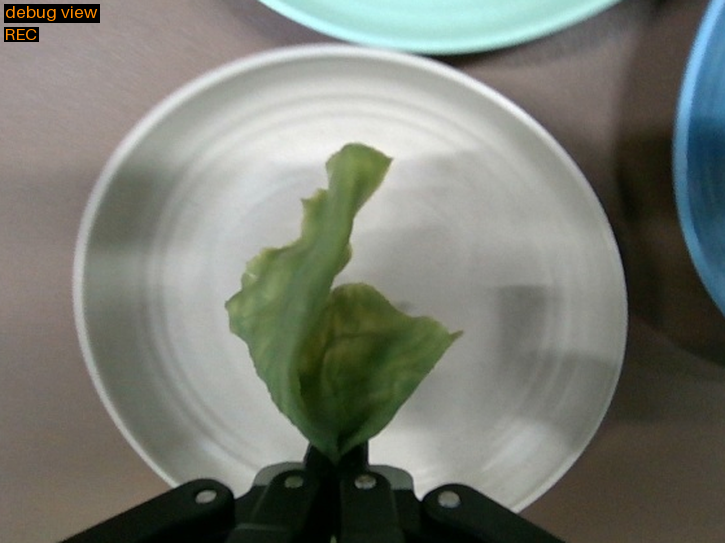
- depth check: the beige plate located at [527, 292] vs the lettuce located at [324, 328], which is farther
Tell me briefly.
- The more distant is the beige plate.
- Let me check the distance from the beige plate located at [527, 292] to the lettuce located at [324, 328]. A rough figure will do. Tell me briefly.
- Around 9 centimetres.
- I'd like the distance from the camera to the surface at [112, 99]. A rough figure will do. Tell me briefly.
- The surface at [112, 99] sits about 19 centimetres away.
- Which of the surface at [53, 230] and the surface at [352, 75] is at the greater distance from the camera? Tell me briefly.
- The surface at [53, 230] is the more distant one.
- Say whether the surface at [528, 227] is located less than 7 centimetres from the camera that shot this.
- No
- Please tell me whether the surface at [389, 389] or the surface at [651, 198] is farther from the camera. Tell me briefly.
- Probably the surface at [651, 198].
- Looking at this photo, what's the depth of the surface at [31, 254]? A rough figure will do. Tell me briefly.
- I'd say 21 centimetres.
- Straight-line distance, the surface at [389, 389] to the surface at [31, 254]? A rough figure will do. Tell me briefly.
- Best guess: 17 centimetres.
